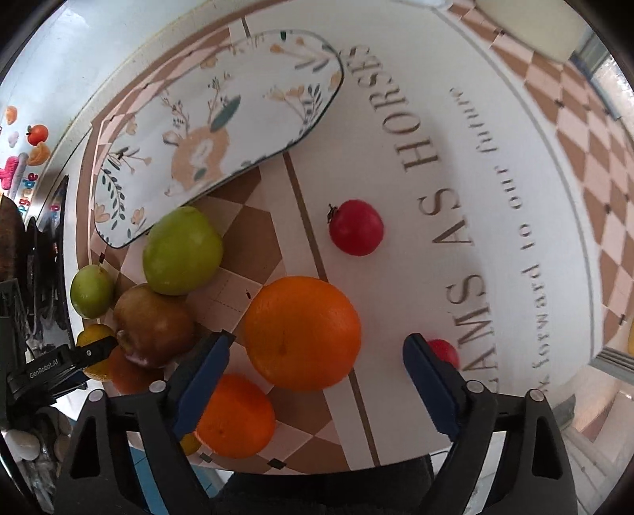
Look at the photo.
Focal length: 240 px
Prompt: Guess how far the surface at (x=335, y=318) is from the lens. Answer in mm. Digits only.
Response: 119

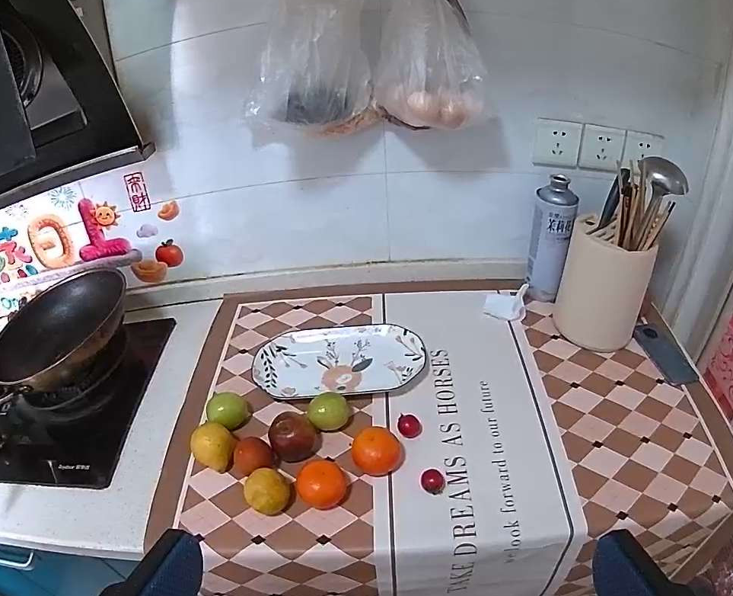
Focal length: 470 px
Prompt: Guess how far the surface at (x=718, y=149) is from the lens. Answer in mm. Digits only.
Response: 663

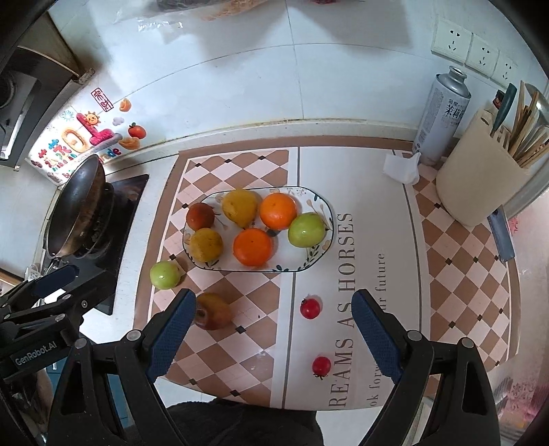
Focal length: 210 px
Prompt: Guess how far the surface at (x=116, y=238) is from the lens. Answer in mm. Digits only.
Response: 460

